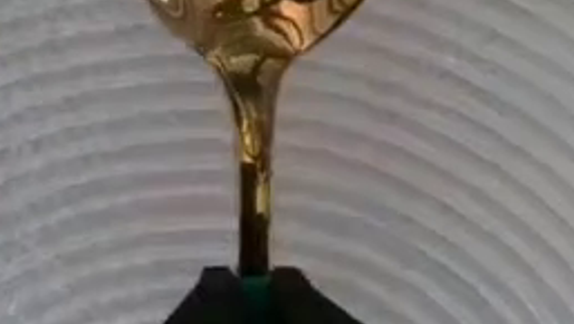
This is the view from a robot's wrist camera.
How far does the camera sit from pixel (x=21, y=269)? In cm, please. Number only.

13.6

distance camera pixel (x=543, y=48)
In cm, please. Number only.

14.8

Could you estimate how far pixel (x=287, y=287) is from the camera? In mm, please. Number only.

91

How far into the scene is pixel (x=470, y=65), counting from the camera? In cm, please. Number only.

14.7

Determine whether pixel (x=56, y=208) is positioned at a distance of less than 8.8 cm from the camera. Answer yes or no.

No.

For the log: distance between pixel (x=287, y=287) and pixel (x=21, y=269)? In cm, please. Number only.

6.9

